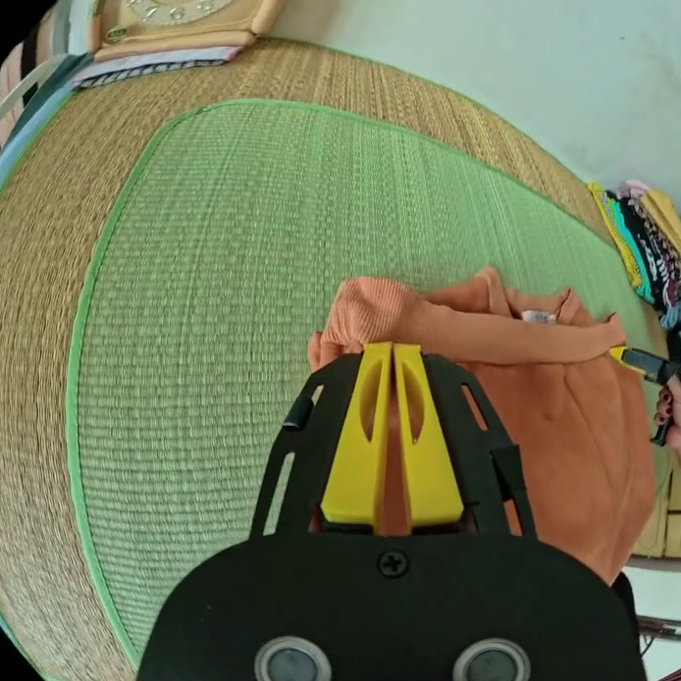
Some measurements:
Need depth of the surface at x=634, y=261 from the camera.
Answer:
From the lens, the surface at x=634, y=261 is about 47.4 centimetres away.
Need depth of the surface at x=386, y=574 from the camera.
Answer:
From the lens, the surface at x=386, y=574 is about 4.3 centimetres away.
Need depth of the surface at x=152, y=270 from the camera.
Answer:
From the lens, the surface at x=152, y=270 is about 19.2 centimetres away.
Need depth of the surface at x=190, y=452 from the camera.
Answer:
From the lens, the surface at x=190, y=452 is about 16.8 centimetres away.
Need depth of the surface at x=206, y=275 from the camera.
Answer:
From the lens, the surface at x=206, y=275 is about 20.3 centimetres away.
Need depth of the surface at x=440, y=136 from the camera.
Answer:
From the lens, the surface at x=440, y=136 is about 34.1 centimetres away.
